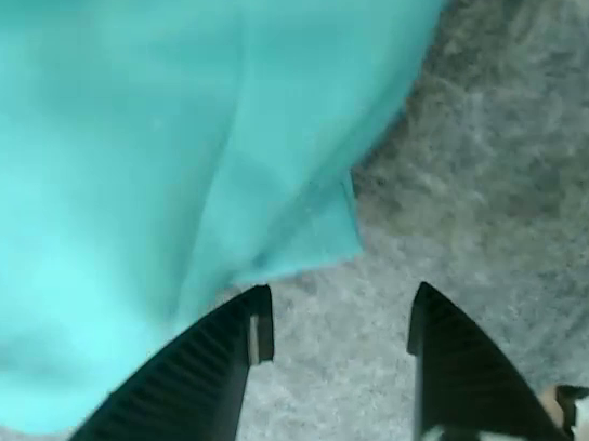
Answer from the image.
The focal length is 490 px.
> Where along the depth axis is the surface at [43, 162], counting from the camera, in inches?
4.9 inches
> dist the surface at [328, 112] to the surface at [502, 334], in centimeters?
10.0 centimeters
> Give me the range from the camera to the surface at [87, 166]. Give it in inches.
4.9 inches
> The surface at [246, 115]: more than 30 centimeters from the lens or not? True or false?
false
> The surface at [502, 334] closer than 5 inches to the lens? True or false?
false
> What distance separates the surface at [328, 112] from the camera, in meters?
0.123 meters
